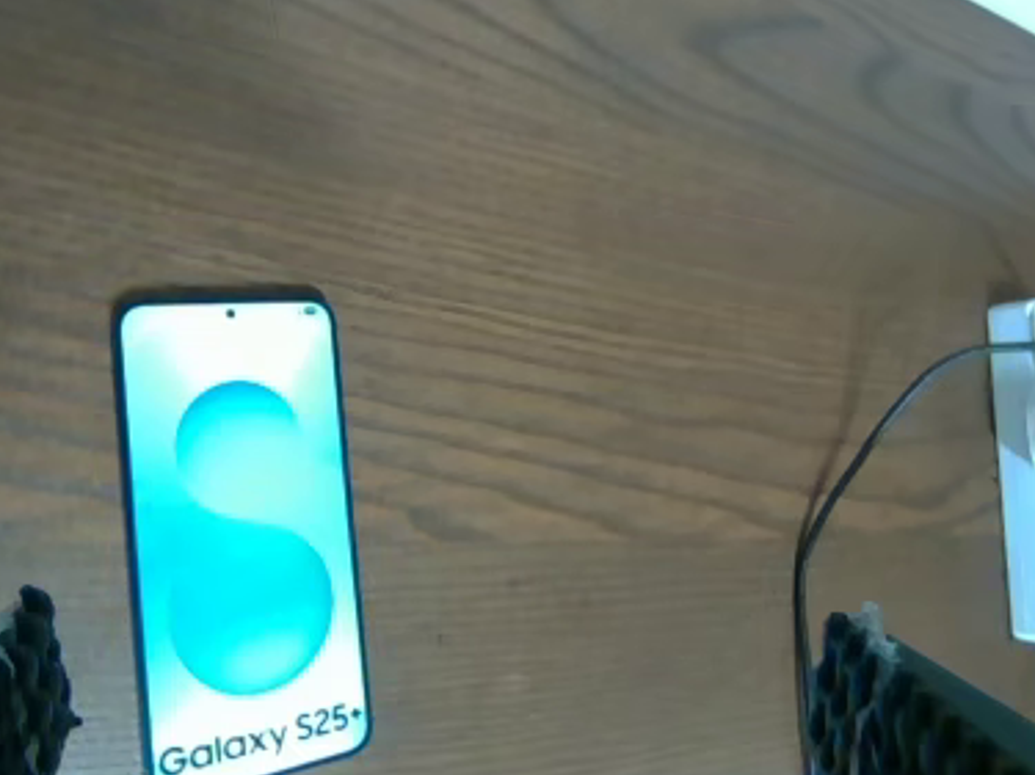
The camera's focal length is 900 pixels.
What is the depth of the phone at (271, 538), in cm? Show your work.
Physical size ≈ 7.5 cm
Opposite edges: (127, 550), (352, 532)
Size in the image = sqrt((352 - 127)^2 + (550 - 532)^2) = 226 px
Distance = focal length * physical size / size in the image = 900 * 7.5 / 226 = 29.9 cm
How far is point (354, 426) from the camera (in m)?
0.327
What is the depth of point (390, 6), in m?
0.356
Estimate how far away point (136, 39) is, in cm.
30.2
